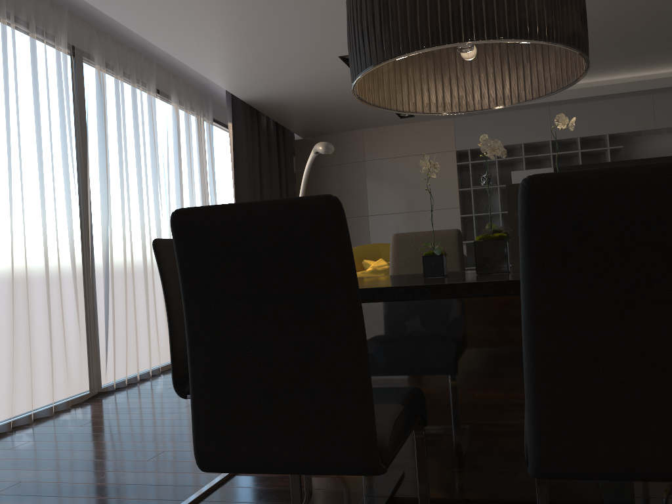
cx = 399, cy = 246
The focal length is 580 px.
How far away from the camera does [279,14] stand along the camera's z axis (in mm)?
3834

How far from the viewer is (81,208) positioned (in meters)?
4.00

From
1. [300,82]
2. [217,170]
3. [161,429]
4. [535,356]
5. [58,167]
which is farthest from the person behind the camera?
[217,170]

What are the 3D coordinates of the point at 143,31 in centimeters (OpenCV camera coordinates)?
(-175, -147, 396)

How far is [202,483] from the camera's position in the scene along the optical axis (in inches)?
89.4

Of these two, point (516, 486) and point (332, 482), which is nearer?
point (516, 486)

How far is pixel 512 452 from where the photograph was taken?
1.90 metres

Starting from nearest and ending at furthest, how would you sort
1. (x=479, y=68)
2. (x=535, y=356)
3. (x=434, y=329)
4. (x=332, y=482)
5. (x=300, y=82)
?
(x=535, y=356) < (x=479, y=68) < (x=434, y=329) < (x=332, y=482) < (x=300, y=82)

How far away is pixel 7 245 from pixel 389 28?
9.27 ft

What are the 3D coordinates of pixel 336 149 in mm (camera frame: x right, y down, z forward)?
(-805, -1251, 7451)

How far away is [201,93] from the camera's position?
5.94m

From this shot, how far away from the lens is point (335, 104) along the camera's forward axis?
6102 millimetres

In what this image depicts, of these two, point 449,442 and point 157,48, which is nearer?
point 449,442

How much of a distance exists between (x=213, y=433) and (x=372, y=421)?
34cm

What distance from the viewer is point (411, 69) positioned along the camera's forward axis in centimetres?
180

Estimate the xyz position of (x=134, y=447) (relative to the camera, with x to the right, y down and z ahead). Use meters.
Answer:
(-1.29, 0.98, 2.81)

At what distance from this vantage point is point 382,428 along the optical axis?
124 centimetres

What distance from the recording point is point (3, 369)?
3.25m

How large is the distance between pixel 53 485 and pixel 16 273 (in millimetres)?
1580

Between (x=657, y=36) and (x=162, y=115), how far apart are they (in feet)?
14.9

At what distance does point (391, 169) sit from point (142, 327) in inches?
143

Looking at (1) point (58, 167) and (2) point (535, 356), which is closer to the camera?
(2) point (535, 356)

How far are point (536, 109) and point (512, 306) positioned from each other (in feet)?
17.7
